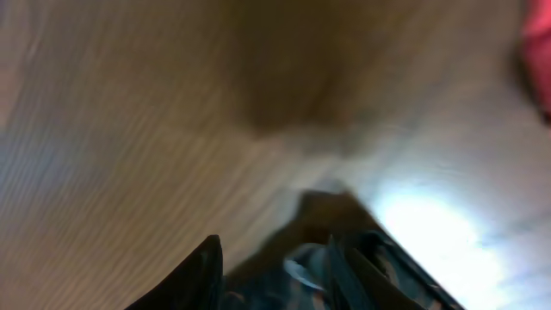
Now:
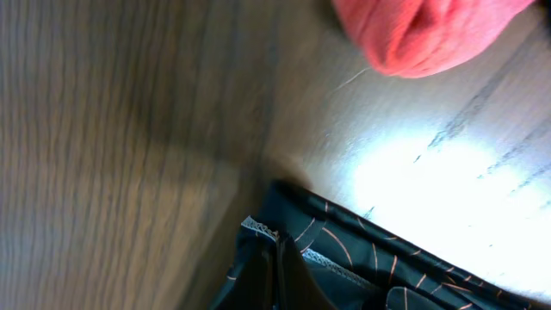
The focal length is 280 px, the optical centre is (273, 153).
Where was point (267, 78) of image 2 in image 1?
[427, 102]
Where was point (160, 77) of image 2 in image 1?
[327, 67]
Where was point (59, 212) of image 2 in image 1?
[168, 153]
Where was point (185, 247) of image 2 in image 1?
[272, 223]
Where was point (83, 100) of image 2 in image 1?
[242, 63]
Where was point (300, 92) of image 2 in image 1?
[452, 124]
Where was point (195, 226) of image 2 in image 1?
[291, 207]
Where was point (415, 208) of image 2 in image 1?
[508, 261]
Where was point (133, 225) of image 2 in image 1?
[232, 187]
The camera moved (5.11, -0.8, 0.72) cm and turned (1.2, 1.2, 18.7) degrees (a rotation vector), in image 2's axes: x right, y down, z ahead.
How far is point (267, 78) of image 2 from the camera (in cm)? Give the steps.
Match in image 1: (427, 102)
Lens distortion: small
Without the rotation = (427, 102) rotated by (-1.2, -1.2, -18.7) degrees = (396, 63)
Parallax in x = 396 − 267 = 129 px
Pixels from centre = 396 − 273 = 123 px
Depth = (focal length × move right − pixels from centre × move ahead) / parallax = (280 × 5.11 − 123 × 0.72) / 129 = (1430.8 − 88.56) / 129 = 1342.24 / 129 = 10.4 cm
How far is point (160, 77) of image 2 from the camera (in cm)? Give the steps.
Match in image 1: (327, 67)
Lens distortion: small
Without the rotation = (327, 67) rotated by (-1.2, -1.2, -18.7) degrees = (292, 62)
Parallax in x = 292 − 160 = 132 px
Pixels from centre = 292 − 273 = 19 px
Depth = (focal length × move right − pixels from centre × move ahead) / parallax = (280 × 5.11 − 19 × 0.72) / 132 = (1430.8 − 13.68) / 132 = 1417.12 / 132 = 10.7 cm
